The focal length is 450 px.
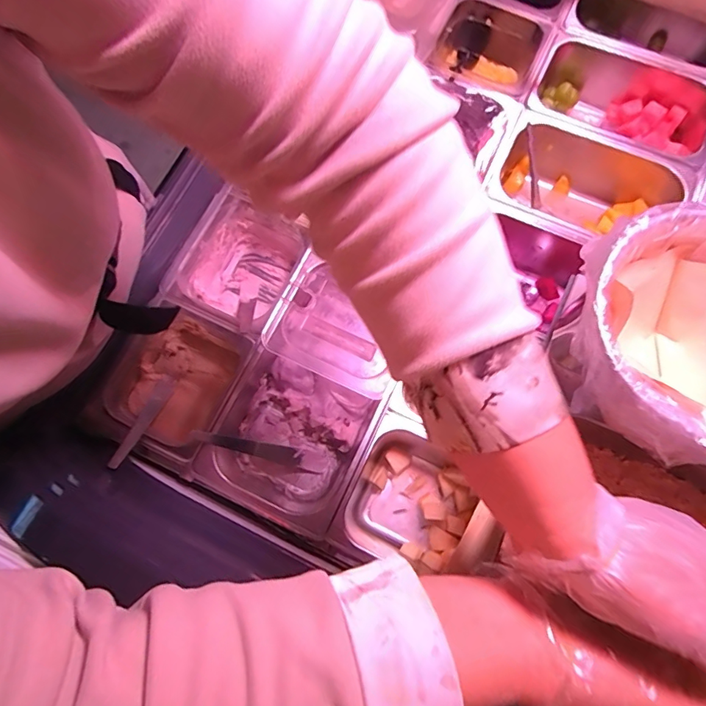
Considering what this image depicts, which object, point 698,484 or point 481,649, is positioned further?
point 698,484

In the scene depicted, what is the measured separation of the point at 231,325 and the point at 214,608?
389 millimetres

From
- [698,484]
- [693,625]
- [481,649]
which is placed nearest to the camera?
[693,625]

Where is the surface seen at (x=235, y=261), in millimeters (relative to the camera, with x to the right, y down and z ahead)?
(-182, -143, 704)

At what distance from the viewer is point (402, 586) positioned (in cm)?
24.8

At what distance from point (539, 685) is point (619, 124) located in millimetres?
821

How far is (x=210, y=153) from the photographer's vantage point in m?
0.229

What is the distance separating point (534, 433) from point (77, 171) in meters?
0.288

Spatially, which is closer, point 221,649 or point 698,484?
point 221,649

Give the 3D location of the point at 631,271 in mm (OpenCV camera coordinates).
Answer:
(205, -60, 333)

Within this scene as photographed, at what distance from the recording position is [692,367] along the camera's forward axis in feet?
1.201

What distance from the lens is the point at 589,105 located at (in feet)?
2.506

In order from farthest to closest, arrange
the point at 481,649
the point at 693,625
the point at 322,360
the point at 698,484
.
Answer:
the point at 322,360 > the point at 698,484 > the point at 481,649 > the point at 693,625

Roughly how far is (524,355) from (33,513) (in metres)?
0.412

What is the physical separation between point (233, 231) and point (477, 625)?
58.4 centimetres

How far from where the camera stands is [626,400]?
288mm

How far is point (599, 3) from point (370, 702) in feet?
3.631

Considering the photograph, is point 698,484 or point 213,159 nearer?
point 213,159

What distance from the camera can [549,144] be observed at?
677mm

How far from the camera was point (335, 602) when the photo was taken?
0.239m

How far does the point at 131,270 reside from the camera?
1.698 feet

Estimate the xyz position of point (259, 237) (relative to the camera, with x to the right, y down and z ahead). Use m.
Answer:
(-0.139, -0.171, 0.671)

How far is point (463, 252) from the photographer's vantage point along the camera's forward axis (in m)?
0.220
